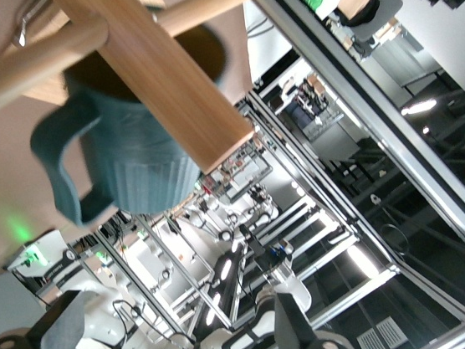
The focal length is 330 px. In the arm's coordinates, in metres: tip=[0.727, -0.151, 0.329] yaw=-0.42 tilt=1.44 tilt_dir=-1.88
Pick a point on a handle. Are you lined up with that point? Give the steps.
Handle: at (73, 120)
Going straight down, the gripper lands at: (83, 198)
Offset right in the picture: about 0.026 m, after correcting for the viewing angle (in raw pixels, the point is left of the landing spot)
Offset up in the picture: about 0.038 m
Picture right, in the arm's axes = (cos(yaw), sin(yaw)) = (cos(-0.42), sin(-0.42)) = (0.913, -0.408)
Picture up, in the arm's axes = (-sin(yaw), cos(yaw)) = (0.408, 0.913)
Move = offset right * picture right + offset up * picture up = 0.026 * (0.913, -0.408) + 0.038 * (0.408, 0.913) = (0.039, 0.024) m
New position = tip + move = (0.727, -0.151) + (0.039, 0.024) = (0.766, -0.127) m
Length of the move = sqrt(0.039^2 + 0.024^2) = 0.046 m
Lined up (within 0.02 m)? 0.046 >= 0.02, so no
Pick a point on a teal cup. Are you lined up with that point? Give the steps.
Teal cup: at (141, 173)
Going straight down, the gripper lands at: (83, 198)
Offset right in the picture: about 0.031 m
Offset up in the picture: about 0.003 m
Picture right, in the arm's axes = (cos(yaw), sin(yaw)) = (cos(-0.42), sin(-0.42)) = (0.913, -0.408)
Picture up, in the arm's axes = (-sin(yaw), cos(yaw)) = (0.408, 0.913)
Move = offset right * picture right + offset up * picture up = 0.031 * (0.913, -0.408) + 0.003 * (0.408, 0.913) = (0.030, -0.010) m
New position = tip + move = (0.727, -0.151) + (0.030, -0.010) = (0.757, -0.161) m
Length of the move = sqrt(0.030^2 + (-0.010)^2) = 0.032 m
Lined up (within 0.02 m)? 0.032 >= 0.02, so no
